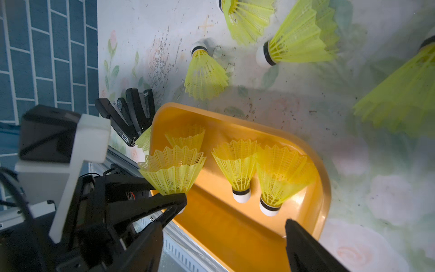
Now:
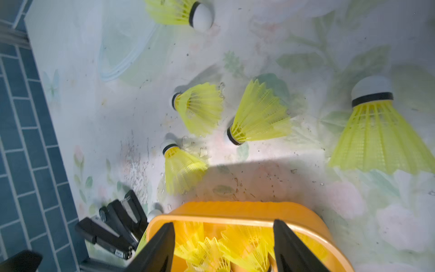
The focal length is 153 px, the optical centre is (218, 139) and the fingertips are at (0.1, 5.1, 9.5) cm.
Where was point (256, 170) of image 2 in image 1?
[274, 101]
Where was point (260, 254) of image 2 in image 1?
[246, 167]
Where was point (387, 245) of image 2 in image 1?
[367, 210]
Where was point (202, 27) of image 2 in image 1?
out of view
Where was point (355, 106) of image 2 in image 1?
[423, 47]
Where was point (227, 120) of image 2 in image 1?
[268, 38]
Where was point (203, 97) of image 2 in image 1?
[253, 2]
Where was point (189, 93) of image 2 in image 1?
out of view
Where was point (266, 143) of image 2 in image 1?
[297, 75]
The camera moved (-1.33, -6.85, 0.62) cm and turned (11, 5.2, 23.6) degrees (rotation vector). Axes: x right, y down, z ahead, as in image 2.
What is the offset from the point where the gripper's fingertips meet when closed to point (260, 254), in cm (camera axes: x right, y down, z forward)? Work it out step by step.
Same point in image 1: (246, 167)
Lens distortion: small, but non-square pixels can throw off triangulation
Depth by eye ≈ 18.4 cm
Right of the camera ≈ 5.1 cm
Down from the camera ≈ 12.8 cm
Offset = (right, down, depth) - fingertips = (5.1, 12.8, 18.4) - (0.1, 5.1, 9.5) = (5.0, 7.7, 8.9) cm
Would the fingertips close on that exact spot? no
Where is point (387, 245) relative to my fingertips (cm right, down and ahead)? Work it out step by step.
Same point in image 1: (367, 210)
Lens distortion: small
Without the rotation = (367, 210) rotated by (-11, -5.2, -23.6) degrees = (372, 175)
Shift in y = 175 - 245 = -70 px
Pixels from centre = 175 - 139 = 36 px
Depth = (focal length × move down - pixels from centre × move ahead) / shift = (153 × (-6.85) - 36 × 0.62) / (-70) = (-1048.05 - 22.32) / (-70) = -1070.37 / (-70) = 15.3 cm
Right of the camera ≈ 17.0 cm
Down from the camera ≈ 9.9 cm
Offset = (right, down, depth) - fingertips = (17.0, 9.9, 15.3) - (0.1, 5.1, 9.5) = (16.9, 4.8, 5.8) cm
Would the fingertips close on that exact spot? no
